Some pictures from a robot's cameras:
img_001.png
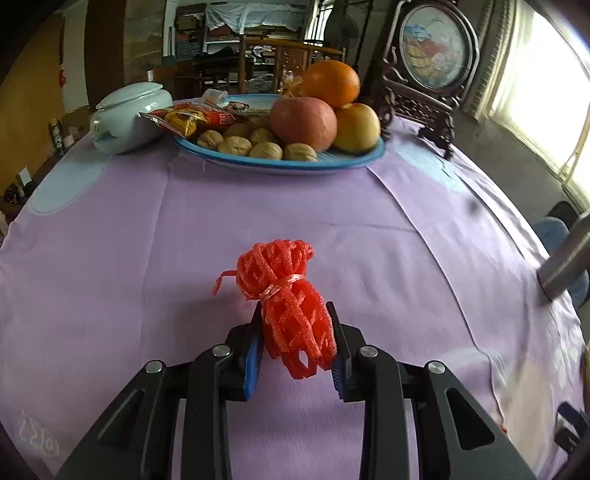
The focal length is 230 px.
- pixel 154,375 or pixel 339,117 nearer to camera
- Pixel 154,375.
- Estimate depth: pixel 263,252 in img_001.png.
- 4.3 inches.
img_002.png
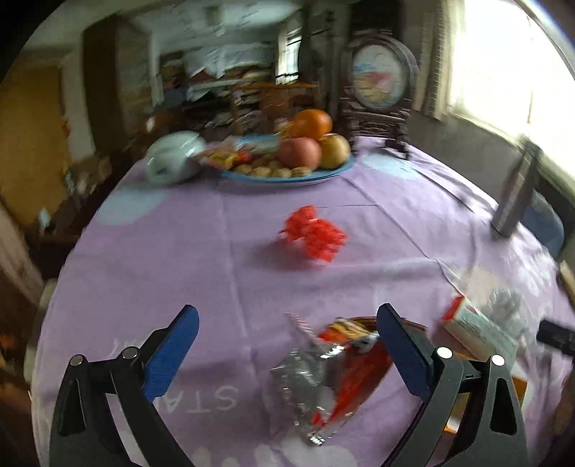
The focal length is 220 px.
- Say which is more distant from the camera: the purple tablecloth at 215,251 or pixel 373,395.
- The purple tablecloth at 215,251.
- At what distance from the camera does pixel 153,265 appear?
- 9.4 inches.
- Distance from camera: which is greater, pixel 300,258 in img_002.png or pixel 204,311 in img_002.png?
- Pixel 300,258 in img_002.png.
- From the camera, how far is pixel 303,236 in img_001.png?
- 7.0 inches.
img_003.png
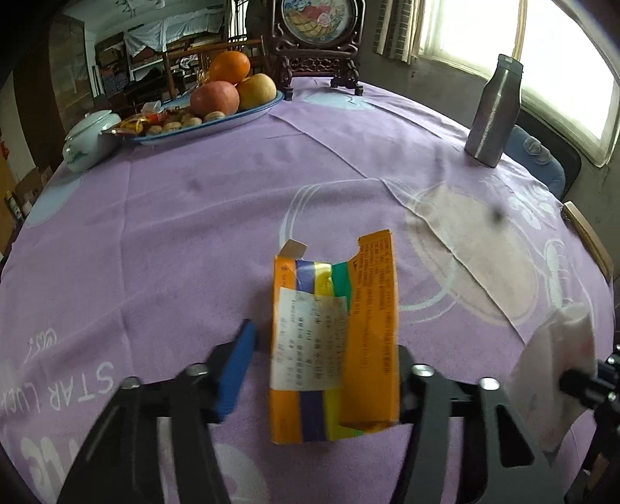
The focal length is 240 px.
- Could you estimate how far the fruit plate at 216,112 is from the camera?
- 11.3 inches.
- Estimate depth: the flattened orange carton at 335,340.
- 4.4 inches.
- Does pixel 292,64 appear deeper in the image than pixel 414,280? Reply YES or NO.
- YES.
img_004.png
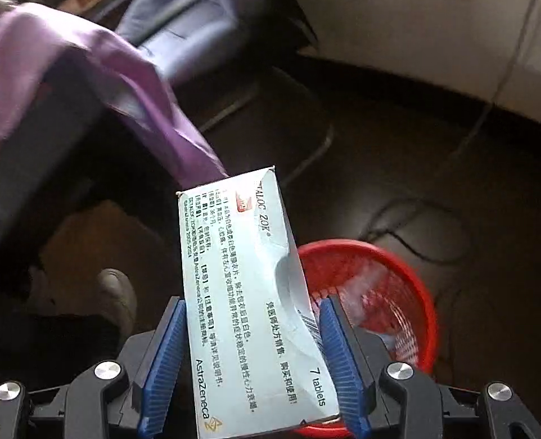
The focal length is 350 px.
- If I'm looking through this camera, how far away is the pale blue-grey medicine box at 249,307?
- 4.2 inches.
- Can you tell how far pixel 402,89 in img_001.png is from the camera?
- 12.1 inches.
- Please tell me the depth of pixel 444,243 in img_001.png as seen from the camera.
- 8.1 inches.
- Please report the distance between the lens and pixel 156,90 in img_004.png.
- 10.9 inches.
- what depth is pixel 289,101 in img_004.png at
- 45.5 inches.
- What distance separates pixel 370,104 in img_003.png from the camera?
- 16.8 inches.
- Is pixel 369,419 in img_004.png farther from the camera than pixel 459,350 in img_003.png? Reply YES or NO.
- NO.
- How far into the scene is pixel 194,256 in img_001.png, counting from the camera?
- 6.0 inches.
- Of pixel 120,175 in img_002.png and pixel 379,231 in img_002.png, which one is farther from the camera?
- Pixel 120,175 in img_002.png.
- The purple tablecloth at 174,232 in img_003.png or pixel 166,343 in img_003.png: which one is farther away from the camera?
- The purple tablecloth at 174,232 in img_003.png.
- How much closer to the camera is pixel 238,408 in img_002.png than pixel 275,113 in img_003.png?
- 8.7 inches.
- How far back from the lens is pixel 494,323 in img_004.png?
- 25.4 inches.
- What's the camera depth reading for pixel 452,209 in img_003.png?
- 8.1 inches.
